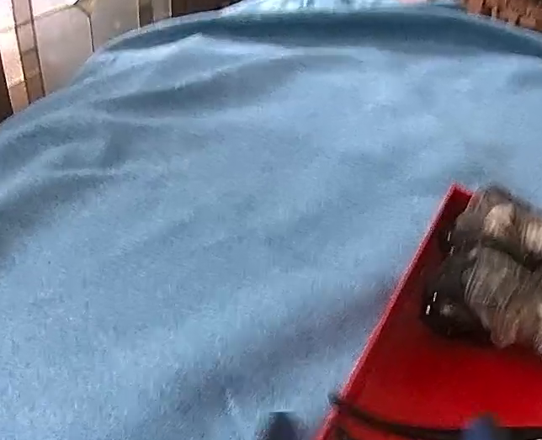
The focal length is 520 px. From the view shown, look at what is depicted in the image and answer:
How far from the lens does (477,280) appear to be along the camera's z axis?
0.588ft

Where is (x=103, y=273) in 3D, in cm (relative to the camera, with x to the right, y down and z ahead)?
(-8.9, 2.6, 26.2)

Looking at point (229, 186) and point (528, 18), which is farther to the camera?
point (528, 18)

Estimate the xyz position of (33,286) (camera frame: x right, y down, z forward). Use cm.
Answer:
(-12.9, 3.0, 25.5)

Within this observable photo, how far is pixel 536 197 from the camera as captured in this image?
33.4 cm

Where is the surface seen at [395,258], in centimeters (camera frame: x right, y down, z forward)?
(6.7, 2.1, 27.5)

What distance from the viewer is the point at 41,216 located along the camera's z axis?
0.967ft

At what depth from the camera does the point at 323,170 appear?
1.112 feet

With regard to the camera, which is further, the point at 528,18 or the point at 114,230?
the point at 528,18

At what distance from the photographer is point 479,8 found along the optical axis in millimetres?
596

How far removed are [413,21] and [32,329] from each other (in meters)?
0.474

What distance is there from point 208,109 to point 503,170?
0.752ft

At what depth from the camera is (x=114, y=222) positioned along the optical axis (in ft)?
0.963

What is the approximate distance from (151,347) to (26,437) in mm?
72

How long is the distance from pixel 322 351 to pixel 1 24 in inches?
28.51

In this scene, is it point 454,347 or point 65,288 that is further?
point 65,288

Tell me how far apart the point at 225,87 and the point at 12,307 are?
247 mm

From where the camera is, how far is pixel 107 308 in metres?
0.245

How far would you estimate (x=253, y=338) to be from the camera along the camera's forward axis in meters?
0.231

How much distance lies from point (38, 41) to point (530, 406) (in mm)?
828

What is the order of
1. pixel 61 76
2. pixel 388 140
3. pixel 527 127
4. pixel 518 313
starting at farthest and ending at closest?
pixel 61 76 > pixel 527 127 > pixel 388 140 > pixel 518 313

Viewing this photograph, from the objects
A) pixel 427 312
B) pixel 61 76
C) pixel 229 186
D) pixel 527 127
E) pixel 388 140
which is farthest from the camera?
pixel 61 76

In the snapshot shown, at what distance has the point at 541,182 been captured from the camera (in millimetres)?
350
